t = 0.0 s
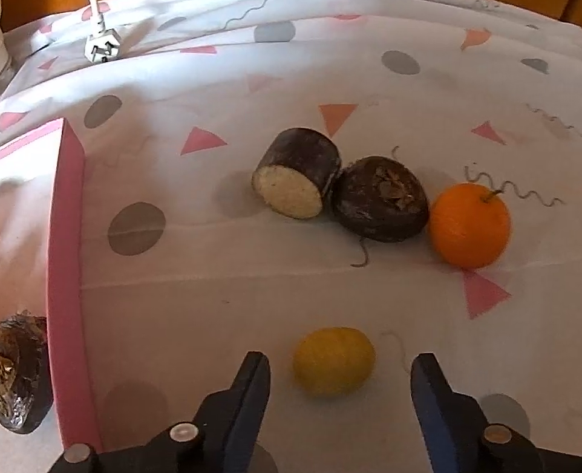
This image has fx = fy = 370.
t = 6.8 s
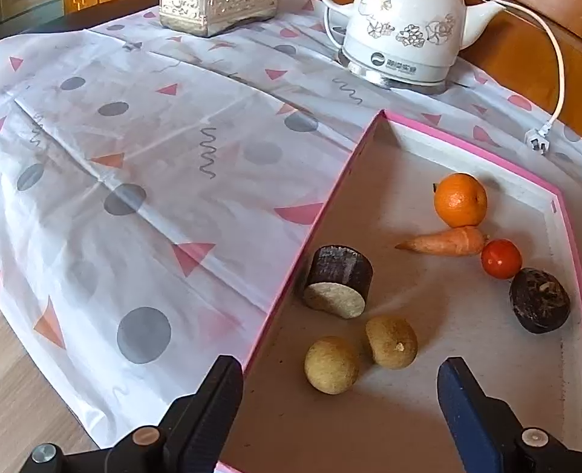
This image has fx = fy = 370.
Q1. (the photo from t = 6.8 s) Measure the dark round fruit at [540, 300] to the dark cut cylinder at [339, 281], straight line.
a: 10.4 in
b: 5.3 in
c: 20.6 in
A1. b

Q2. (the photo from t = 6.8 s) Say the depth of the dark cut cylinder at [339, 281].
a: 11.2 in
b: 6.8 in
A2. b

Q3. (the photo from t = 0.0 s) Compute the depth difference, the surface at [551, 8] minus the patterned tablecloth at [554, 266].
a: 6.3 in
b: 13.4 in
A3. a

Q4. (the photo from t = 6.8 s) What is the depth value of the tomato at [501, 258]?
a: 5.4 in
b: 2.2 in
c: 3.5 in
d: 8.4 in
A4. d

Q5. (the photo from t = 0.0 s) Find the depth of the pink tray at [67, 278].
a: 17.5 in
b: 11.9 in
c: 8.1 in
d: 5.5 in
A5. d

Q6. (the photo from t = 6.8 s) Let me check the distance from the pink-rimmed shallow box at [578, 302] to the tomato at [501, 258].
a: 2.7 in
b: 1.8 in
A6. a

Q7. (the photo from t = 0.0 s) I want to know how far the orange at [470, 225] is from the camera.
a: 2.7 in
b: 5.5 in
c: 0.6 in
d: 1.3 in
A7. b

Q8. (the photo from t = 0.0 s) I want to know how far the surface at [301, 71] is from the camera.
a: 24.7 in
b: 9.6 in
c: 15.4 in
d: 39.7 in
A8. b

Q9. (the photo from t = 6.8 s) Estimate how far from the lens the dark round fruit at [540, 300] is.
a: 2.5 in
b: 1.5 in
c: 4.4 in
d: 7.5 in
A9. d

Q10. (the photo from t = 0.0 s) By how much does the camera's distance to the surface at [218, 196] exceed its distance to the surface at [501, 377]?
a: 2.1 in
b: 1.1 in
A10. a

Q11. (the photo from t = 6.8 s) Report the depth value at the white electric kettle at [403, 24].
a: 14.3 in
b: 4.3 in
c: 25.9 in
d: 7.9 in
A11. a

